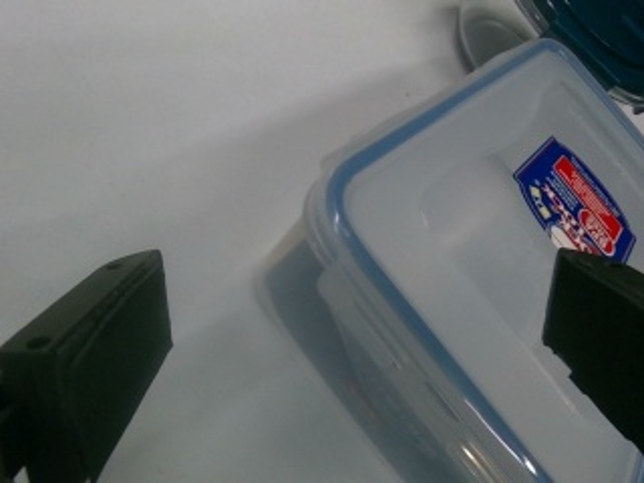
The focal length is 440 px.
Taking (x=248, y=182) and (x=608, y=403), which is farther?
(x=248, y=182)

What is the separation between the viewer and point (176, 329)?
0.146 meters

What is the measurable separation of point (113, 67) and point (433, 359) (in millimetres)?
163

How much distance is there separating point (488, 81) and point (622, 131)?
8.6 cm

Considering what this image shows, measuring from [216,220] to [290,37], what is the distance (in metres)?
0.118

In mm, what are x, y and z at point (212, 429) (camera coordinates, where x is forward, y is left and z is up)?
(140, 36, -61)

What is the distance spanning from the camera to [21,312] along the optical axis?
0.128m

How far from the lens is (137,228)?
0.502ft

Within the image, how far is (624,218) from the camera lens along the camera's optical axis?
178mm

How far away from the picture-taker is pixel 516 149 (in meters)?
0.162

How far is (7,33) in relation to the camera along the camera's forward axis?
6.26 inches

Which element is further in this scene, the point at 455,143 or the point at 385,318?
the point at 455,143

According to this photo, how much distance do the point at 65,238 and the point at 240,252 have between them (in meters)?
0.059

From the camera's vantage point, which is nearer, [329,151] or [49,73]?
[49,73]

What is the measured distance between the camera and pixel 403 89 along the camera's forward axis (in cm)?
25.6

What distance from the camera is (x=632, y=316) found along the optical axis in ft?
0.224

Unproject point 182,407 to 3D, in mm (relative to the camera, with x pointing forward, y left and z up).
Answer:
(138, 45, -53)
